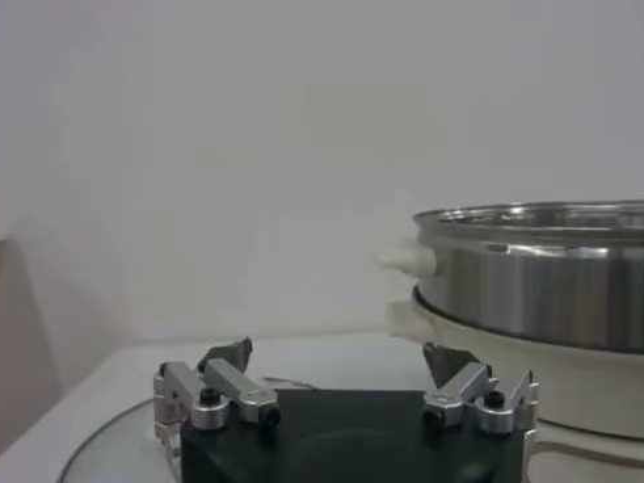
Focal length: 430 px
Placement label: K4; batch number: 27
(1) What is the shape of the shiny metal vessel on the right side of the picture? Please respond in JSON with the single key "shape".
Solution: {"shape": "round"}
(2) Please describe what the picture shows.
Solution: The picture shows a gripper with silver jointed fingers in front of a white surface, with a round stainless steel vessel on a cream-coloured base to the right and a plain pale wall behind.
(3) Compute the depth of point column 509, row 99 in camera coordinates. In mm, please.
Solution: The estimated depth of point column 509, row 99 from the camera is 679 millimeters.
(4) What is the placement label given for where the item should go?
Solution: The placement label is K4.
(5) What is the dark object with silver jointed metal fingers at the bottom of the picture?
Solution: It is a robotic gripper.
